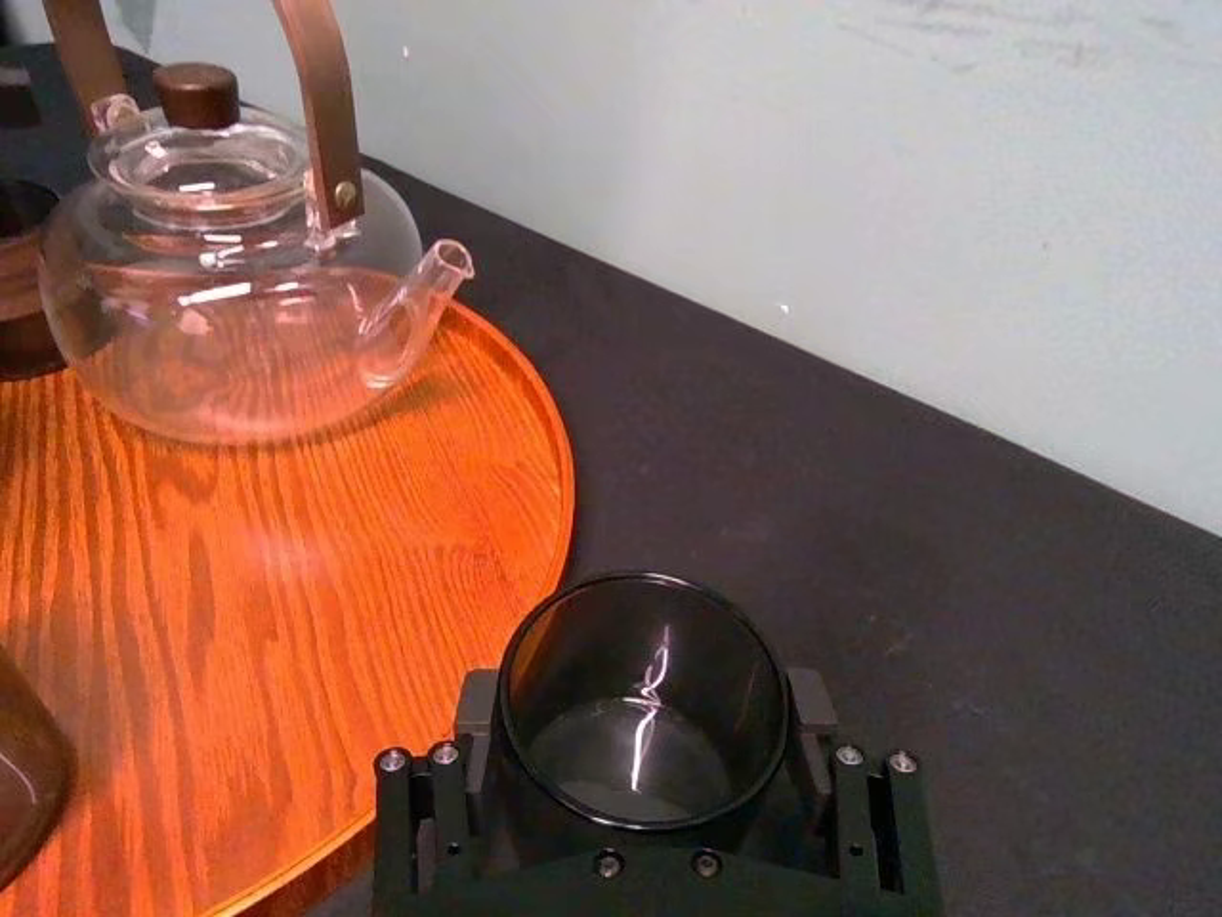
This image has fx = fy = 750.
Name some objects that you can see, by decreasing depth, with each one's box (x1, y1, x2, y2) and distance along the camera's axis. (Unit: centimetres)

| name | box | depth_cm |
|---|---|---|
| clear glass teapot | [40, 0, 474, 443] | 25.7 |
| round wooden tray | [0, 306, 575, 917] | 22.9 |

